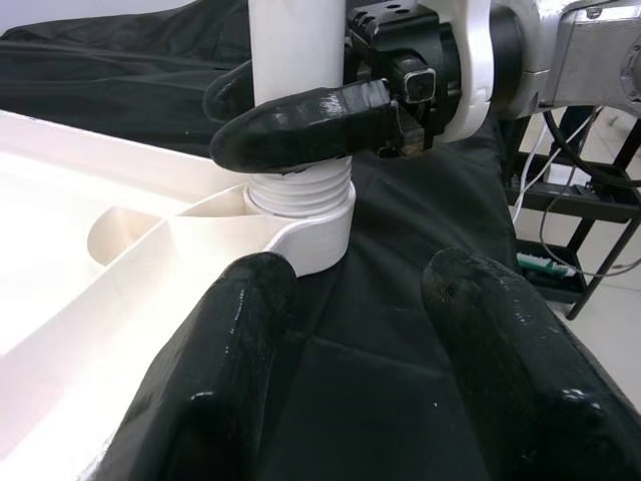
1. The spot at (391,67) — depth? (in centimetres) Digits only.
16.2
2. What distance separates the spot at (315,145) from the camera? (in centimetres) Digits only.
16.2
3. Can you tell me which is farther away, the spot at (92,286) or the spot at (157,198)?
spot at (157,198)
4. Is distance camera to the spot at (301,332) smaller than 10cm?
No
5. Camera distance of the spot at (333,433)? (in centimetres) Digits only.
18.1
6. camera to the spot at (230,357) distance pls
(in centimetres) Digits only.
6.1
